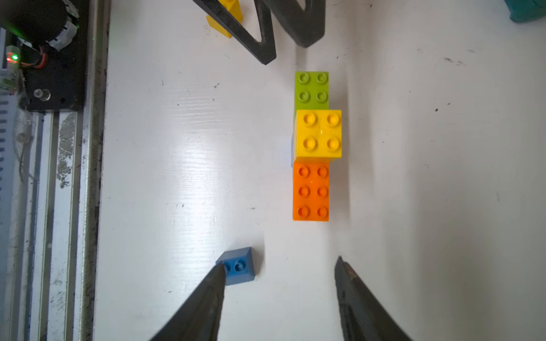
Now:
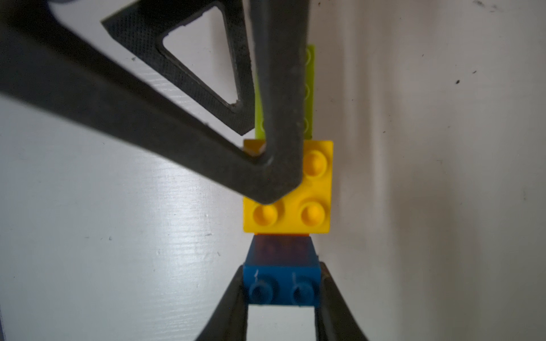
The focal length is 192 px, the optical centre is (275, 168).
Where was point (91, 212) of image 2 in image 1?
[174, 183]
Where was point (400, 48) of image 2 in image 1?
[392, 86]
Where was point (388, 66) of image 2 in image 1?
[384, 97]
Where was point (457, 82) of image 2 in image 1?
[436, 110]
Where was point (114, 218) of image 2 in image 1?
[188, 189]
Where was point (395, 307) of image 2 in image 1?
[395, 285]
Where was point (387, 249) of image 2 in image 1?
[387, 232]
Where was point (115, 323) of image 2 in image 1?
[176, 269]
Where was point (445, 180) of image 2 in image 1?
[431, 181]
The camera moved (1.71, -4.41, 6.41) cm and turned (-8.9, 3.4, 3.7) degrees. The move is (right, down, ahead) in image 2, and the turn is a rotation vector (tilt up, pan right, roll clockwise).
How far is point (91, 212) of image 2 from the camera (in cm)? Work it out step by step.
In image 1: (174, 183)
Lens distortion: small
Corrected for the turn = (174, 183) rotated by (8.9, -3.4, -3.7) degrees = (160, 160)
Shift in x = 160 - 91 = 69 px
Pixels from centre = 160 - 275 = -115 px
Depth = (focal length * move right - pixels from centre * move ahead) / shift = (192 * 1.71 - (-115) * 6.41) / 69 = (328.32 - (-737.15)) / 69 = 1065.47 / 69 = 15.4 cm
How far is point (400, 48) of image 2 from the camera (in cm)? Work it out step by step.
In image 1: (392, 86)
Lens distortion: small, but non-square pixels can throw off triangulation
Depth ≈ 16.4 cm
